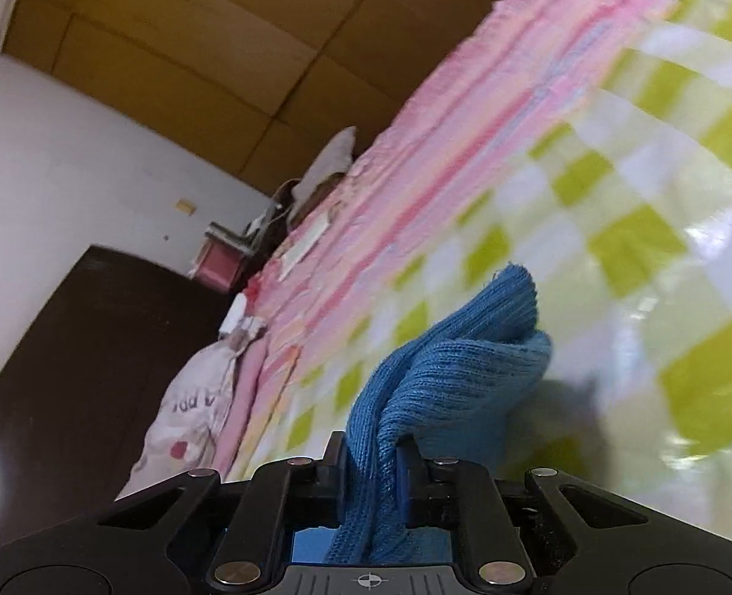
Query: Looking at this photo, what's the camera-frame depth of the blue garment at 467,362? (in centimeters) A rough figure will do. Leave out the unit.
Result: 12
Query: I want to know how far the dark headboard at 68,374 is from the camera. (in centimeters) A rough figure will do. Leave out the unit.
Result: 109
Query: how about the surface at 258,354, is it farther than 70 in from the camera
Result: Nope
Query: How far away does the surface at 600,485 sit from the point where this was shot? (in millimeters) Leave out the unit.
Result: 188
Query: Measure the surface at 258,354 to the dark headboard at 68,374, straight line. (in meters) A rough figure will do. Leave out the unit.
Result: 0.64
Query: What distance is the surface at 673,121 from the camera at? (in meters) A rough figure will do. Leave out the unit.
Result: 0.25
